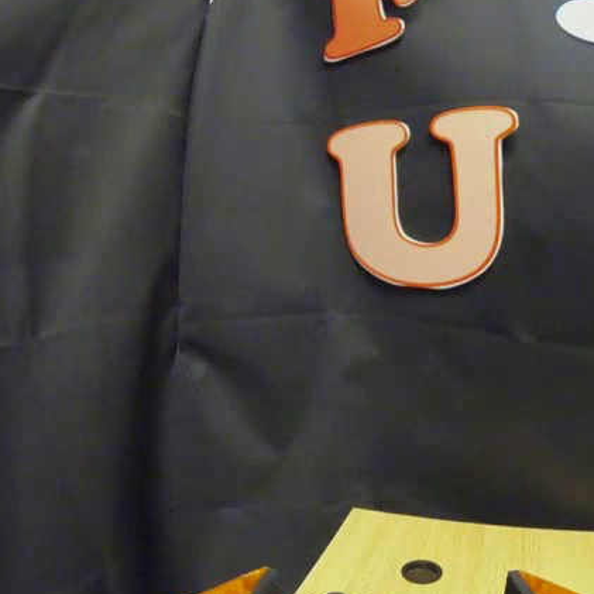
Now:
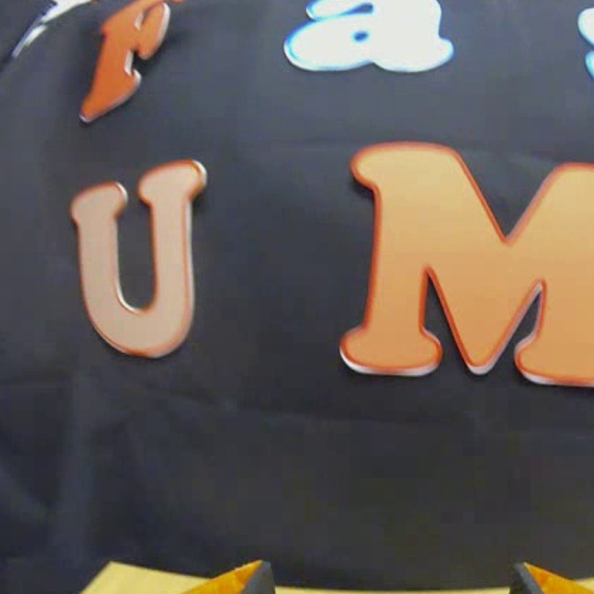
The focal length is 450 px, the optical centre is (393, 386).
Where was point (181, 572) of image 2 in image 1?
[435, 512]
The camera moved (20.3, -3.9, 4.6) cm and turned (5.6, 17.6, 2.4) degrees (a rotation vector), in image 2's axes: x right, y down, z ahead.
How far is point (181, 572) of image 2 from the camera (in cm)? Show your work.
Same point in image 1: (435, 512)
Lens distortion: too large to triangulate
Depth: about 59.2 cm
